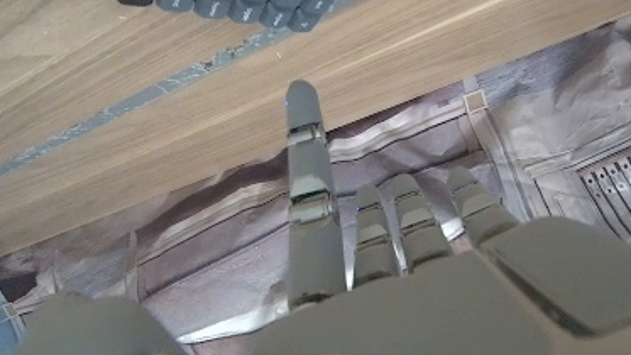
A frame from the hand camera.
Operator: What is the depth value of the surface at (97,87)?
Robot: Its depth is about 30.1 cm.
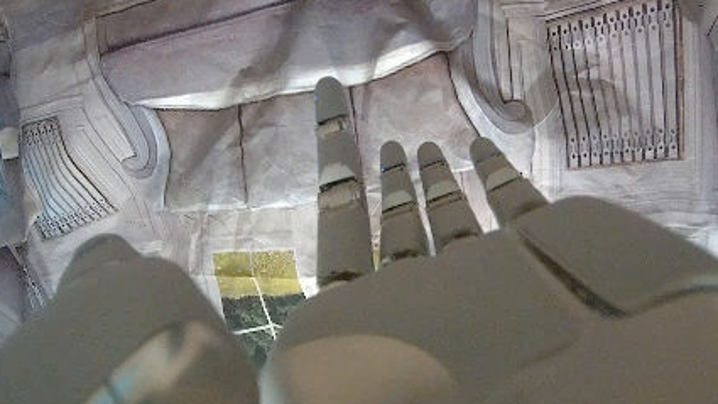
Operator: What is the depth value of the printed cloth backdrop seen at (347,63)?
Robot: Its depth is about 52.9 cm.
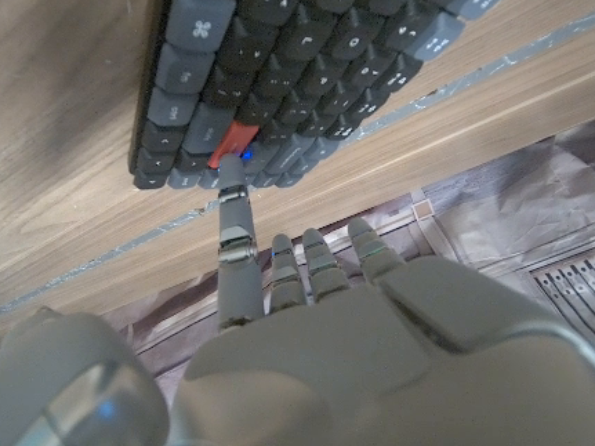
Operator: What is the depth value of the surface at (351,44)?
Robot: Its depth is about 11.9 cm.
